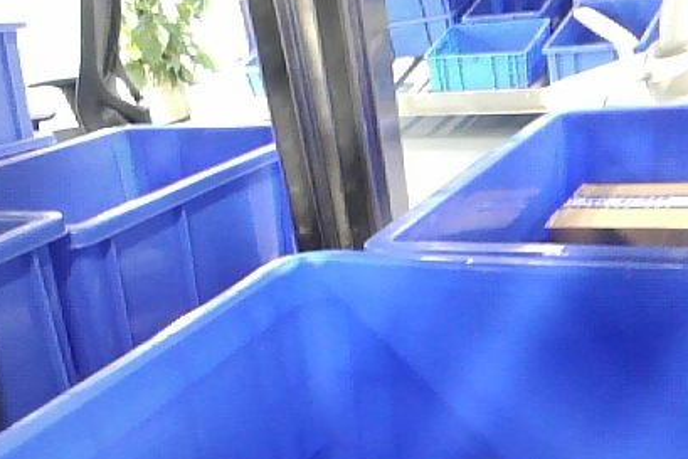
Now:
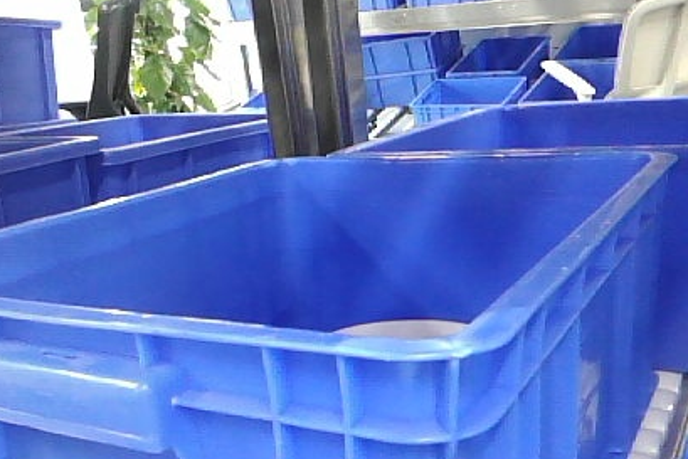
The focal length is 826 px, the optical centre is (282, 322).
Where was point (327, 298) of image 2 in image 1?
[373, 434]
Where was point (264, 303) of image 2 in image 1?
[291, 450]
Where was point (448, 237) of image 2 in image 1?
[544, 373]
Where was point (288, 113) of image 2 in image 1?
[303, 149]
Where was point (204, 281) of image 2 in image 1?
out of view
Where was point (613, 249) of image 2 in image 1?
out of view
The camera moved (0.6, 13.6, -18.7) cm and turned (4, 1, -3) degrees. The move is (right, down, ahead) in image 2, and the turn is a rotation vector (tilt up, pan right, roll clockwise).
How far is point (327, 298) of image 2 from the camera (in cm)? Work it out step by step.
In image 1: (373, 434)
Lens distortion: small
With the camera's turn undone = (373, 434) rotated by (-4, -1, 3) degrees = (352, 497)
Shift in y = 497 - 298 = 199 px
Pixels from centre = 497 - 322 = 175 px
Depth = (focal length × move down - pixels from centre × move ahead) / shift = (826 × 13.6 - 175 × (-18.7)) / 199 = (11233.6 - (-3272.5)) / 199 = 14506.1 / 199 = 72.9 cm
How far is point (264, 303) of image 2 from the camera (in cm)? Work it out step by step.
In image 1: (291, 450)
Lens distortion: small
With the camera's turn undone = (291, 450) rotated by (-4, -1, 3) degrees = (268, 510)
Shift in y = 510 - 303 = 207 px
Pixels from centre = 510 - 322 = 188 px
Depth = (focal length × move down - pixels from centre × move ahead) / shift = (826 × 13.6 - 188 × (-18.7)) / 207 = (11233.6 - (-3515.6)) / 207 = 14749.2 / 207 = 71.3 cm
